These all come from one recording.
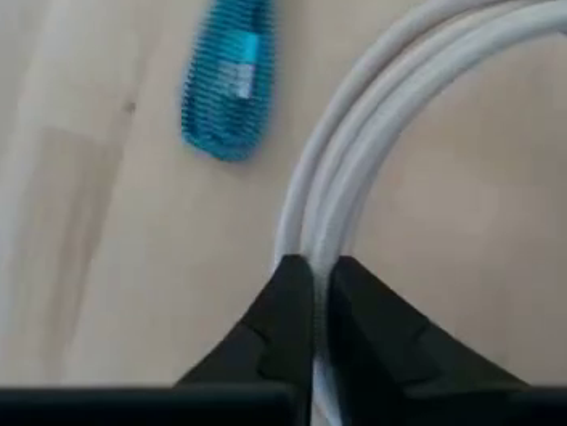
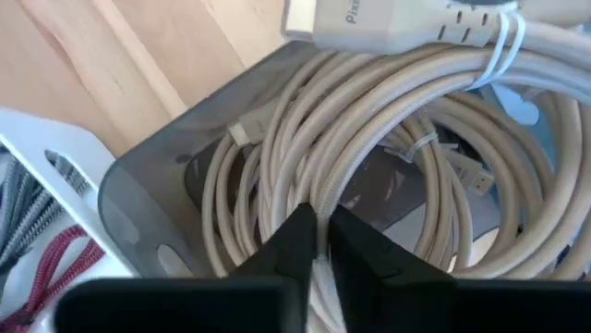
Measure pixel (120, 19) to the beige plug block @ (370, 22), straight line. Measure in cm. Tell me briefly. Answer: The distance from pixel (120, 19) to the beige plug block @ (370, 22) is 17.5 cm.
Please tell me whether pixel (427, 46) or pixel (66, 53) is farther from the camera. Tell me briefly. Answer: Measured from the camera, the farther of pixel (427, 46) and pixel (66, 53) is pixel (66, 53).
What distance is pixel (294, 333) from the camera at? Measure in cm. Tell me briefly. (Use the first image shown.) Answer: The distance between the lens and pixel (294, 333) is 7.3 cm.
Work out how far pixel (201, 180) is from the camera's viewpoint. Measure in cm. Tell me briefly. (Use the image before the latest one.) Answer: Pixel (201, 180) sits 18.5 cm from the camera.
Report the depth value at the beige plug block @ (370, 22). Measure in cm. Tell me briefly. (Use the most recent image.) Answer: The distance from the camera to the beige plug block @ (370, 22) is 9.1 cm.
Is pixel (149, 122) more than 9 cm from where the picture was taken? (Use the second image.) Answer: yep
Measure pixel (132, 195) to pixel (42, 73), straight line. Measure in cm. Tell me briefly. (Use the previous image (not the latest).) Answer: The distance from pixel (132, 195) to pixel (42, 73) is 6.0 cm.
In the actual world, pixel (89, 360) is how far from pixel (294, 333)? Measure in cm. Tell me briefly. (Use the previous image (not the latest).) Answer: Pixel (89, 360) and pixel (294, 333) sit about 13.6 cm from each other.
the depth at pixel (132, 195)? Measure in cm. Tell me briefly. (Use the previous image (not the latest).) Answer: From the lens, pixel (132, 195) is about 18.7 cm away.
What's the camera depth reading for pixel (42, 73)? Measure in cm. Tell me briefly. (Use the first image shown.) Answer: The distance from the camera to pixel (42, 73) is 19.4 cm.
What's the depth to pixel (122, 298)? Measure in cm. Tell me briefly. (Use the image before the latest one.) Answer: From where the picture was taken, pixel (122, 298) is about 18.5 cm away.
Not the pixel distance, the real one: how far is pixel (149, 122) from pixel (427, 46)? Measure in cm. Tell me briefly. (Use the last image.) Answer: A string stretched from pixel (149, 122) to pixel (427, 46) would measure 17.3 cm.
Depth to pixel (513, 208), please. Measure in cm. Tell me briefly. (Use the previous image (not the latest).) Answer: The estimated depth of pixel (513, 208) from the camera is 17.6 cm.
